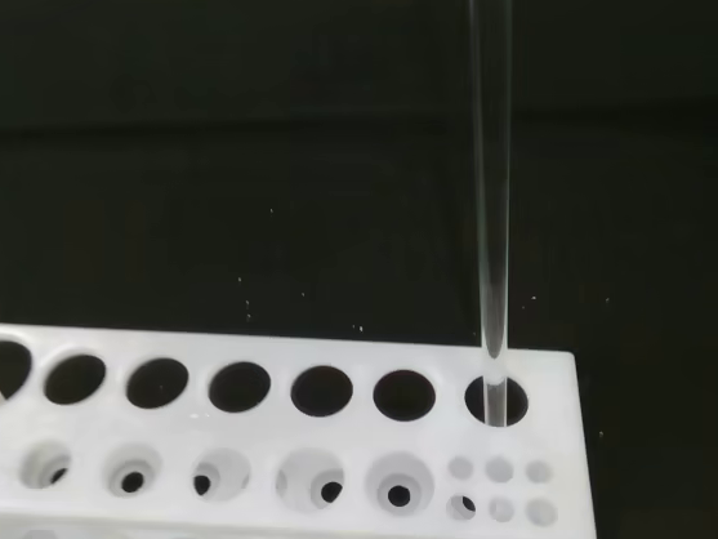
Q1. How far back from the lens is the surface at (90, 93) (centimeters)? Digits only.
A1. 51.4

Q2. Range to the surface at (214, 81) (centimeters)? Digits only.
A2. 52.2

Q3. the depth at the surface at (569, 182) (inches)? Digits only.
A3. 18.0

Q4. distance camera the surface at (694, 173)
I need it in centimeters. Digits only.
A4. 46.0

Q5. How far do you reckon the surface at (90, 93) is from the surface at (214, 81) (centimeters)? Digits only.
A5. 7.9

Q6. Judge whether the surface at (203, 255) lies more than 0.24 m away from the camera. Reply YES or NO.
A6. YES

